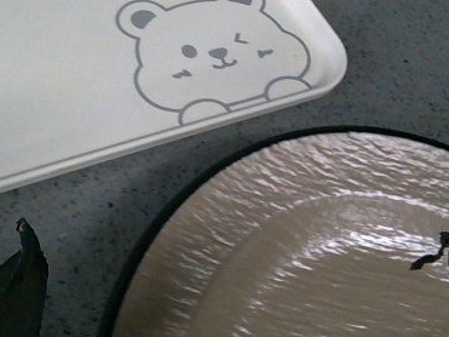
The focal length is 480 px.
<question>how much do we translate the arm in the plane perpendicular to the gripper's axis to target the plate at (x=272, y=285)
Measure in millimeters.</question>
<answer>21 millimetres to the right and 72 millimetres down, roughly.</answer>
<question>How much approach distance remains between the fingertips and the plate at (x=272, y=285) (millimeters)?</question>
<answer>About 63 millimetres along the axis.</answer>
